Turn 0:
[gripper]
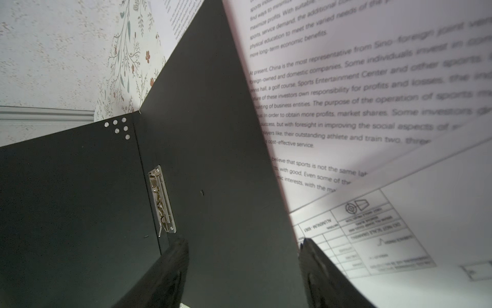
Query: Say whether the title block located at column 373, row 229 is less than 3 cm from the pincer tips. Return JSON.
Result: {"result": false}
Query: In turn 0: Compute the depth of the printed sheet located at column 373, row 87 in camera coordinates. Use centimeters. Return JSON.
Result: {"result_cm": 9.1}
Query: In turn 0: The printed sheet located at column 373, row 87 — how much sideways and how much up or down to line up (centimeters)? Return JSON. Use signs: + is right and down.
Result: {"right_cm": 7.0, "down_cm": -7.4}
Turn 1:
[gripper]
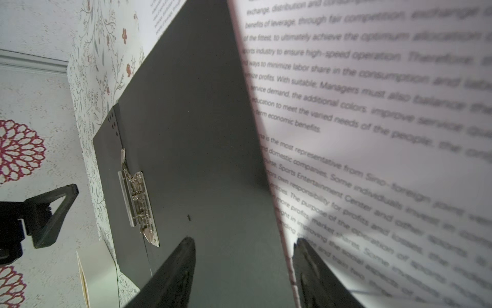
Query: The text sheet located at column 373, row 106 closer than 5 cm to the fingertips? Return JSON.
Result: {"result": false}
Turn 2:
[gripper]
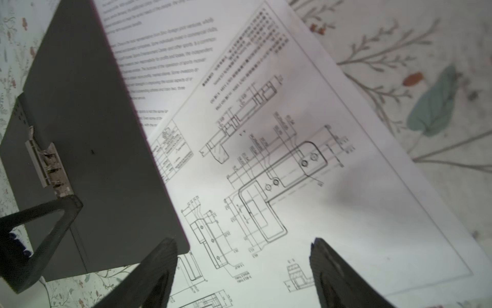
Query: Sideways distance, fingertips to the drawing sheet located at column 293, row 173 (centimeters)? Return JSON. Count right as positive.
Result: {"right_cm": 3.6}
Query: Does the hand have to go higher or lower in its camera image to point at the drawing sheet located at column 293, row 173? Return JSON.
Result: {"result": "up"}
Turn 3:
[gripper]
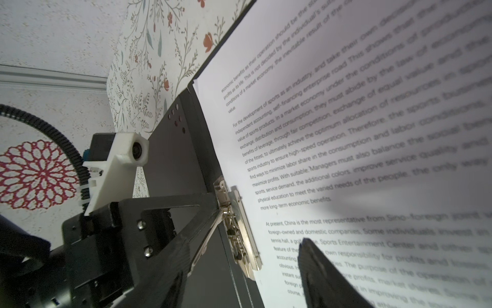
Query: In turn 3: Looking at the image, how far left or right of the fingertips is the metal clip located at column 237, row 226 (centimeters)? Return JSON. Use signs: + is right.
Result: {"right_cm": -0.6}
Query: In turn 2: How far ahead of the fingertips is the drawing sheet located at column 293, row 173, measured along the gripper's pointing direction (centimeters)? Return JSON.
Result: {"result_cm": 4.1}
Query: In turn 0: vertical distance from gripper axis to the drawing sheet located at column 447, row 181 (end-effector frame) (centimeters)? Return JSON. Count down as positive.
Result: {"down_cm": -4.1}
